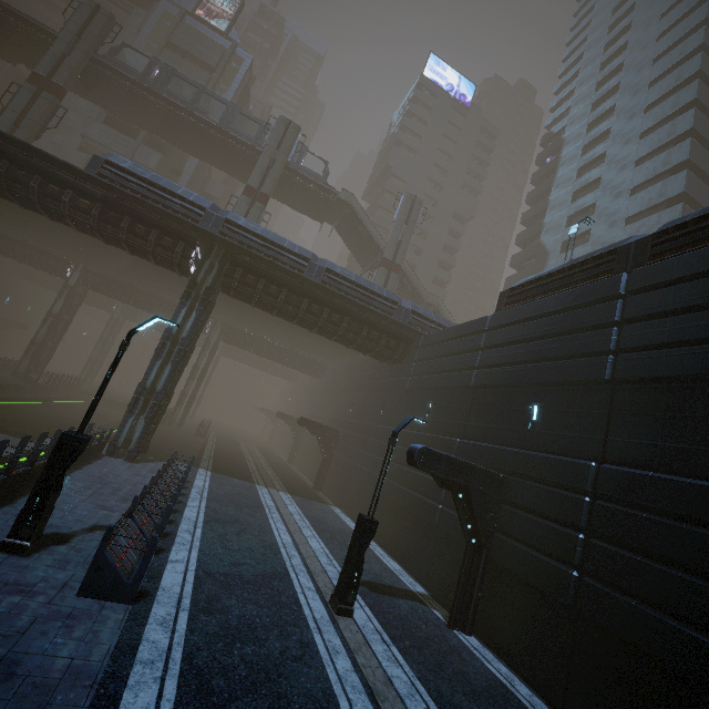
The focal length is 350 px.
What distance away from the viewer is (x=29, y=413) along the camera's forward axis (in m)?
25.2

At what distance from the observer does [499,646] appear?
10258mm

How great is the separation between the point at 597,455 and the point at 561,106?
5223 cm

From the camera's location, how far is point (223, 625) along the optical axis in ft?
24.0

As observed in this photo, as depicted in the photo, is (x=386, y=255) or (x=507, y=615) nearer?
(x=507, y=615)

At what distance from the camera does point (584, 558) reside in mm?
9109

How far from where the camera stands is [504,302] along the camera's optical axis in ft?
54.0

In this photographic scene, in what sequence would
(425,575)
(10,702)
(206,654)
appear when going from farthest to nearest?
(425,575) > (206,654) > (10,702)

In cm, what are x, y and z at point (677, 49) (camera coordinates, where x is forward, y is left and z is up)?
(3120, -2842, 2686)

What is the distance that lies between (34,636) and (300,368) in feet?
117

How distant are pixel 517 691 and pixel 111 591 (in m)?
9.63

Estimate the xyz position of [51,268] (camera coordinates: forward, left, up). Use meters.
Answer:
(33.56, 28.69, 8.13)

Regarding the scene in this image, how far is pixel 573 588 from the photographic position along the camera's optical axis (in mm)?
8930

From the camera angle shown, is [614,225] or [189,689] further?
[614,225]

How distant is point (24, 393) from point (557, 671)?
3882cm

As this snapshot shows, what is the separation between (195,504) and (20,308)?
182ft

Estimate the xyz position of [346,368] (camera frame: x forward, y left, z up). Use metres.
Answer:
(34.56, 0.81, -1.35)

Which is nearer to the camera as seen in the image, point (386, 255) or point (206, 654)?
point (206, 654)

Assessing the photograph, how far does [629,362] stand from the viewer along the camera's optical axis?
32.1ft

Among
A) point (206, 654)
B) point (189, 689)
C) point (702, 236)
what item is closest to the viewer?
point (189, 689)

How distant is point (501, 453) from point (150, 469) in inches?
630

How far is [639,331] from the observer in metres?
9.88

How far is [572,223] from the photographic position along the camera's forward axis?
3559 cm
